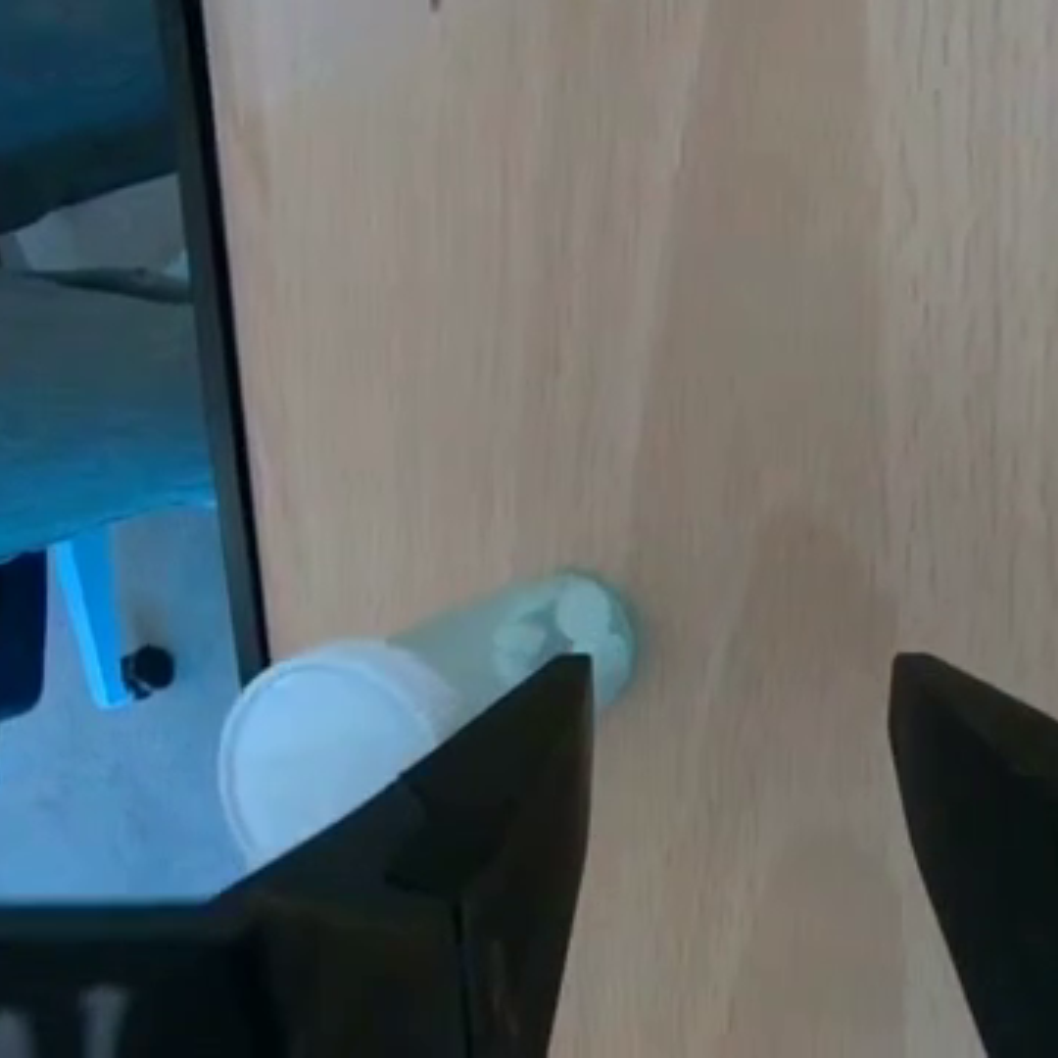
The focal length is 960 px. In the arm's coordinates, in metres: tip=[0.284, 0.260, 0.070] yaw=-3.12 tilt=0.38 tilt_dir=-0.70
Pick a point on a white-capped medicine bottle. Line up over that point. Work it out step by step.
White-capped medicine bottle: at (418, 715)
Going straight down, the gripper lands at: (793, 629)
Gap right in the image ≈ -0.024 m
Gap up in the image ≈ 0.004 m
Image right, in the arm's axes = (cos(yaw), sin(yaw)) = (cos(-3.12), sin(-3.12)) = (-1.000, -0.022)
Image up, in the arm's axes = (-sin(yaw), cos(yaw)) = (0.022, -1.000)
Move = gap right × image right + gap up × image up = -0.024 × (-1.000, -0.022) + 0.004 × (0.022, -1.000) = (0.024, -0.003) m
Target = tip + move = (0.284, 0.260) + (0.024, -0.003) = (0.308, 0.257) m
Distance to move = √(0.024² + (-0.003)²) = 0.024 m
Lined up before moving (within 0.02 m)? 0.024 ≥ 0.02, so no
